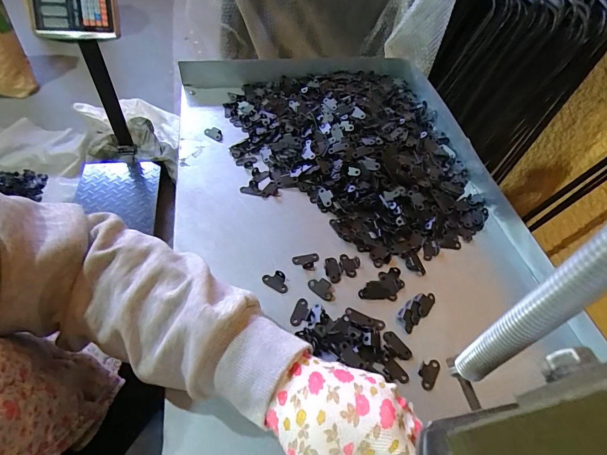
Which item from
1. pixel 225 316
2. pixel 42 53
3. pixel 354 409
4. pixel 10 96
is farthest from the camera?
pixel 42 53

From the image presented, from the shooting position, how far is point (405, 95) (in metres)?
0.58

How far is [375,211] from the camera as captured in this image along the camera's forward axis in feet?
1.38

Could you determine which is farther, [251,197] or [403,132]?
[403,132]

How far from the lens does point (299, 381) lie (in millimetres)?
229

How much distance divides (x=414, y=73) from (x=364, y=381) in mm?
531

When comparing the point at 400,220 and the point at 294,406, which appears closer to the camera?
the point at 294,406

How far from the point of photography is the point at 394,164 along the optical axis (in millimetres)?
449

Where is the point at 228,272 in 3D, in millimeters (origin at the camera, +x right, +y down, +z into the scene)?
(-77, 46, 359)

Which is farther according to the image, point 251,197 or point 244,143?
point 244,143

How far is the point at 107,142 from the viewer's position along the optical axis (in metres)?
1.50

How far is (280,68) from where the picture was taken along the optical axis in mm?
586

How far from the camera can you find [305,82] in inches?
22.43

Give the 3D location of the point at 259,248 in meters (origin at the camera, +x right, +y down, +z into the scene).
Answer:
(-0.048, 0.023, 0.383)

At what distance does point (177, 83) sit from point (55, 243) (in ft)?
6.50

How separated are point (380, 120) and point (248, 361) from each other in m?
0.39

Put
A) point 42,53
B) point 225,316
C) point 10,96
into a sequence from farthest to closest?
point 42,53 → point 10,96 → point 225,316

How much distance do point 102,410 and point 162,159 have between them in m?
1.30

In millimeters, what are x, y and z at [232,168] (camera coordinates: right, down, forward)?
(-95, -79, 467)

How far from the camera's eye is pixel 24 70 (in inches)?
71.31

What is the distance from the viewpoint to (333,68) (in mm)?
596

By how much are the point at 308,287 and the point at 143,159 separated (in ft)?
4.41

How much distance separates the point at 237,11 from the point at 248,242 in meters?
0.95
